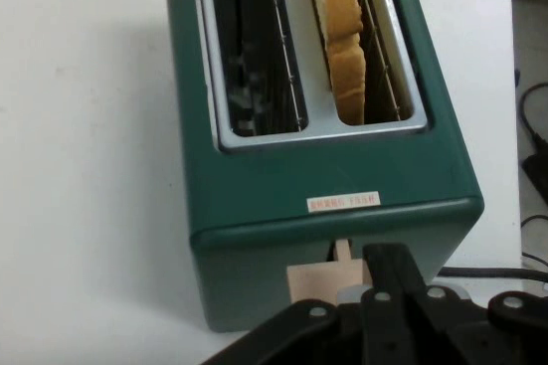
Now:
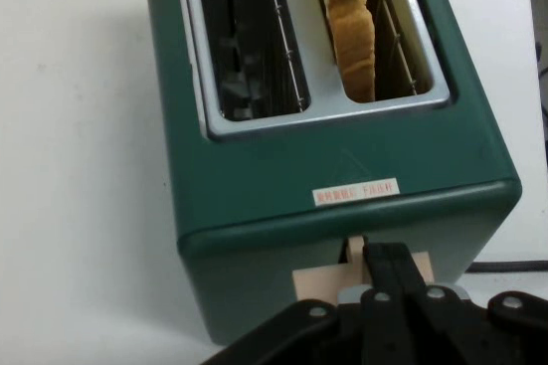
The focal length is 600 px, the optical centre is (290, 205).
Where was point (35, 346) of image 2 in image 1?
[48, 327]
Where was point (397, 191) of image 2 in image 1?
[378, 202]
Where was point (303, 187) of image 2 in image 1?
[299, 195]
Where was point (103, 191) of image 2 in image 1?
[114, 189]
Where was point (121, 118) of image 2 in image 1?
[132, 122]
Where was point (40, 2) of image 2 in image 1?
[59, 10]
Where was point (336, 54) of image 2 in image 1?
[332, 83]
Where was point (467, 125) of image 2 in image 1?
[441, 149]
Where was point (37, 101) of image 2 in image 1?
[55, 103]
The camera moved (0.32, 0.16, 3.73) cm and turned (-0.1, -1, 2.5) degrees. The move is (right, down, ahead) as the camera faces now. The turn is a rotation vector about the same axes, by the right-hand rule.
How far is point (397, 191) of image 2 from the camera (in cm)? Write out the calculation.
In image 1: (378, 202)
Lens distortion: small
Corrected for the turn = (378, 202) rotated by (0.1, 1, -2.5) degrees = (388, 197)
Shift in x = 388 - 397 = -9 px, too small to triangulate
Estimated depth ≈ 21.2 cm
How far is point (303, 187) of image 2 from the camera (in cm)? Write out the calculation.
In image 1: (299, 195)
Lens distortion: small
Corrected for the turn = (299, 195) rotated by (0.1, 1, -2.5) degrees = (309, 193)
Shift in x = 309 - 303 = 6 px, too small to triangulate
Estimated depth ≈ 21.2 cm
